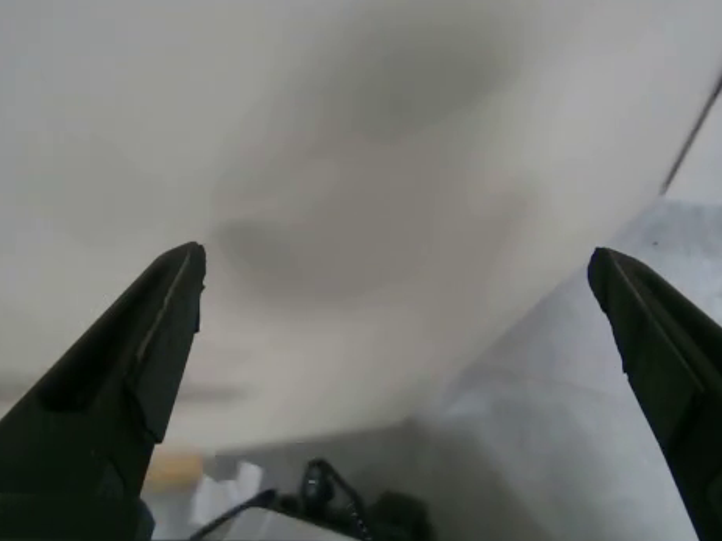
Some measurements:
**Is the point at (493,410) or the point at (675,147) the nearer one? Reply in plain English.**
Of the point at (493,410) and the point at (675,147), the one in front from the camera's view is the point at (675,147).

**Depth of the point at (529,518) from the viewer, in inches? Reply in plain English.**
Along the camera's viewing axis, the point at (529,518) is 25.1 inches out.

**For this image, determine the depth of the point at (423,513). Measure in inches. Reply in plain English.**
Measured from the camera, the point at (423,513) is 26.8 inches away.

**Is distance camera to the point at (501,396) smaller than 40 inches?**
yes

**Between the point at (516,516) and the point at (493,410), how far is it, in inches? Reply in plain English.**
The segment joining the point at (493,410) and the point at (516,516) has a length of 5.2 inches.

